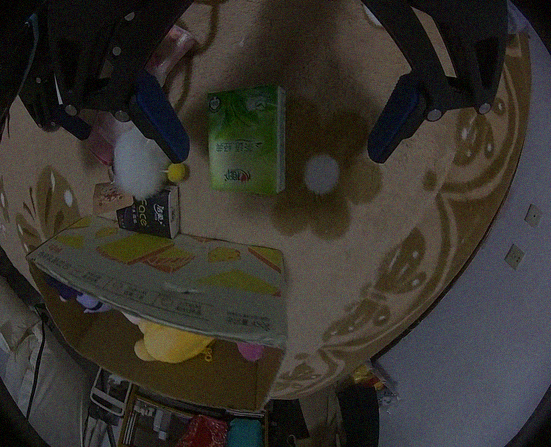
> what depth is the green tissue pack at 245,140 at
~12.9 centimeters
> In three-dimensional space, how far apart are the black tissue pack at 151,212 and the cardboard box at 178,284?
~7.6 centimeters
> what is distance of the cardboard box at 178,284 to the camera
~12.6 centimeters
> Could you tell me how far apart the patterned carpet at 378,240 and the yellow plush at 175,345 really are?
~22.9 centimeters
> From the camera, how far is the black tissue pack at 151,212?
~16.2 centimeters
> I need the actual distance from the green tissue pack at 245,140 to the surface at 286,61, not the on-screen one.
~7.7 centimeters
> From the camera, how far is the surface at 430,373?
~61.2 centimeters
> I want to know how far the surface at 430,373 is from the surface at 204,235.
~114.1 centimeters
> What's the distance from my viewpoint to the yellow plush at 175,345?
~16.4 centimeters
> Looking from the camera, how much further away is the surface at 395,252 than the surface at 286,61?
~7.7 centimeters
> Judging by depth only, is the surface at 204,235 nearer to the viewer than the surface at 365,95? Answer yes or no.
No
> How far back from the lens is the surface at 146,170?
~13.0 centimeters
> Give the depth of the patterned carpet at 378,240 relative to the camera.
~19.9 centimeters
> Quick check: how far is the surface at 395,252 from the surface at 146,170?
~24.8 centimeters
